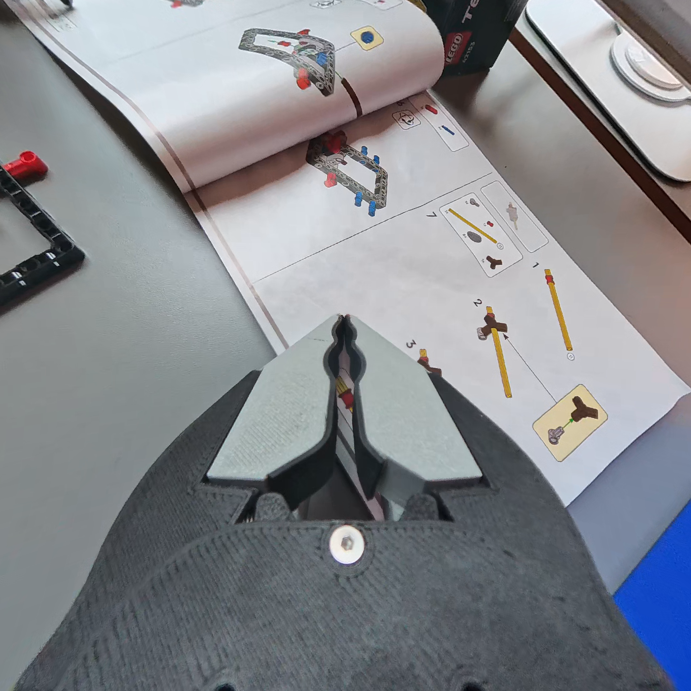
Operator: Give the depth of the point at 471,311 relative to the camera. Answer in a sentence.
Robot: The image puts the point at 471,311 at a depth of 169 mm.
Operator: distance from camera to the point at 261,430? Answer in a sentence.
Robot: Looking through the camera, the point at 261,430 is about 75 mm away.
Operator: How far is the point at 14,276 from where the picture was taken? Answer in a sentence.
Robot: From the viewpoint of this photo, the point at 14,276 is 135 mm away.
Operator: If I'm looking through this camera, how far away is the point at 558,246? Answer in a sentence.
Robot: Relative to the camera, the point at 558,246 sits at a depth of 193 mm.
